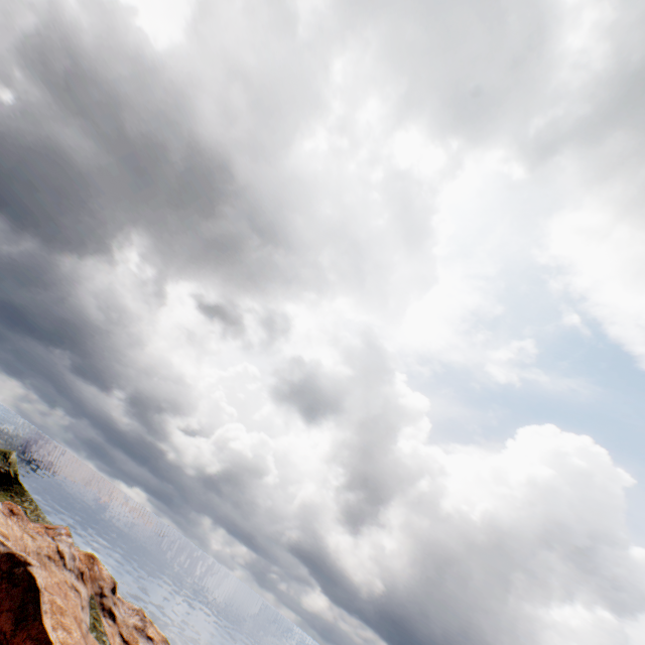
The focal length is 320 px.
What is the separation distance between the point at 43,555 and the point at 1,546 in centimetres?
803

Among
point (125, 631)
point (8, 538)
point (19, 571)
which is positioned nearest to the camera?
point (19, 571)

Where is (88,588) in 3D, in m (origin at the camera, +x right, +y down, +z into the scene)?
(-25.88, 29.33, 35.62)

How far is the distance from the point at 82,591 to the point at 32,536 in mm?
8091

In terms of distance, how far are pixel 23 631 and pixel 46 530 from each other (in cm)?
1444

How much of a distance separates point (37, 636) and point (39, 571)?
13.3 feet

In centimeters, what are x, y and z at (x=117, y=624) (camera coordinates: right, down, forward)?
(-2375, 3495, 3734)

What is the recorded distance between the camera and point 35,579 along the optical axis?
2419 centimetres

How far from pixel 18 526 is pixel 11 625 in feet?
37.0

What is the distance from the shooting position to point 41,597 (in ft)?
78.4

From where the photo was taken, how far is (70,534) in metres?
36.2

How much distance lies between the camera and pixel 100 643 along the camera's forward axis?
1303 inches

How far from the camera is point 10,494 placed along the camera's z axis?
39531mm

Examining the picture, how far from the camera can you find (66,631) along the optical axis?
83.6ft

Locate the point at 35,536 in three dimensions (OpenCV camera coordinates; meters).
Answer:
(-28.13, 21.01, 31.64)

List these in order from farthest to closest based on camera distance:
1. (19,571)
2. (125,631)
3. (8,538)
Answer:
(125,631), (8,538), (19,571)

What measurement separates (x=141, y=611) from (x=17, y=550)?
989 inches

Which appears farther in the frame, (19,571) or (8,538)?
(8,538)

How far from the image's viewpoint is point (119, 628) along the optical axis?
3722 cm

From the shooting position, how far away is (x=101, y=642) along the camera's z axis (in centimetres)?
3325

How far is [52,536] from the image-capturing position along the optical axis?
33.7m

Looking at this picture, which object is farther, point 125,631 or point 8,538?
point 125,631
